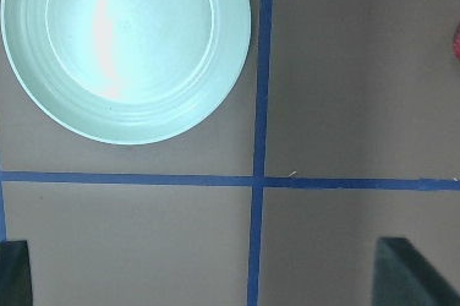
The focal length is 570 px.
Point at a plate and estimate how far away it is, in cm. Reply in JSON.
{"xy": [127, 9], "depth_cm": 46.5}
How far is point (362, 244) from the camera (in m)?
0.515
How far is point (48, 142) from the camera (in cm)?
51.3
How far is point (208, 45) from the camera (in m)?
0.465
